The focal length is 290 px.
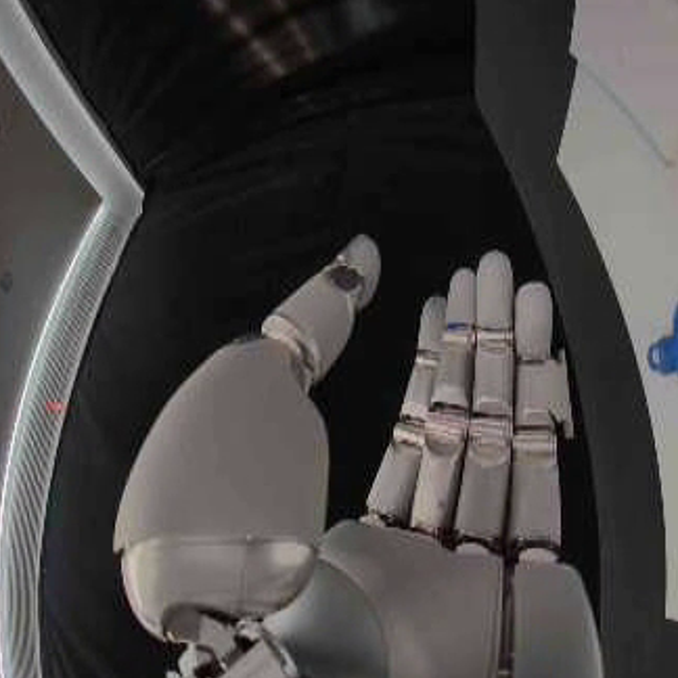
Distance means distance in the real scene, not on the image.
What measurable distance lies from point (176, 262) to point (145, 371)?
0.38 m

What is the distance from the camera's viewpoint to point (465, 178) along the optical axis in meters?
0.74

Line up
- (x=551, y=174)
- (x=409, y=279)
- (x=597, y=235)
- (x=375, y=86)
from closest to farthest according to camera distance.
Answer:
(x=597, y=235) < (x=551, y=174) < (x=409, y=279) < (x=375, y=86)

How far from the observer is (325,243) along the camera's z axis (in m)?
0.81

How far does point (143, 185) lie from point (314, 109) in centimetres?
112.0

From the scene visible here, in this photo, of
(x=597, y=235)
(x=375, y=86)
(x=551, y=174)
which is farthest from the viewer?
(x=375, y=86)

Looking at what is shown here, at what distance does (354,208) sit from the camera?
2.701 ft

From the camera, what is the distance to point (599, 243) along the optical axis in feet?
0.65

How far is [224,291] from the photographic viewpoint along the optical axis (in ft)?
2.87

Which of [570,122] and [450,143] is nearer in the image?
[570,122]

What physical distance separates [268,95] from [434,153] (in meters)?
0.77

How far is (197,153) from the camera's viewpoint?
128.8 centimetres

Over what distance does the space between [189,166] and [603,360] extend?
174.9cm

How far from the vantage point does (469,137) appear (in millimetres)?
801

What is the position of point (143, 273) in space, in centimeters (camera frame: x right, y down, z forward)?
(-90.4, -25.4, 112.8)

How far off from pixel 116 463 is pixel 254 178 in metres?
1.01

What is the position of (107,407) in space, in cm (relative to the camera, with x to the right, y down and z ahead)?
(-91.6, 20.0, 89.2)

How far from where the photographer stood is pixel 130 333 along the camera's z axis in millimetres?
995

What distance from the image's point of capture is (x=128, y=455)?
2.529 feet

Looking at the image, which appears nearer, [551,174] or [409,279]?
[551,174]

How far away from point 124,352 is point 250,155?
34.20 inches

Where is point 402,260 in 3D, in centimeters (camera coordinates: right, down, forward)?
(16.0, -16.0, 69.5)

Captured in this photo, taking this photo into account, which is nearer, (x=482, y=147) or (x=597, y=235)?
(x=597, y=235)
